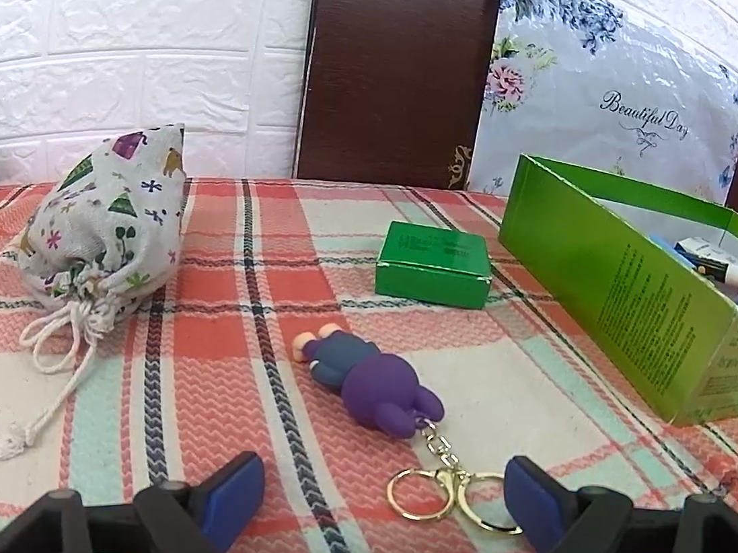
Shifting the patterned drawstring pouch which way, right or left in the camera view, would widen the horizontal gap between it and the purple keychain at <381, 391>?
left
If the patterned drawstring pouch and the purple keychain exchange spots in this image, where does the patterned drawstring pouch sit relative to the purple keychain, left or right?
right
Which way, left or right, is the correct direction to pan the camera to centre the plaid cloth at <198, 382>?
left
